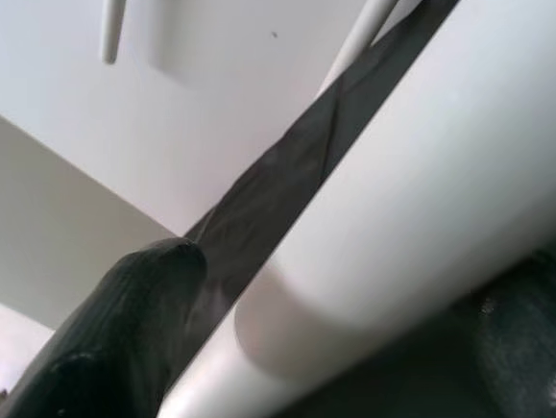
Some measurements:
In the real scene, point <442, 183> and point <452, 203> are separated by 0.4cm, point to point.
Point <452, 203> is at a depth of 6.4cm.
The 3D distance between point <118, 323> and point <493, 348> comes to 6.7cm.
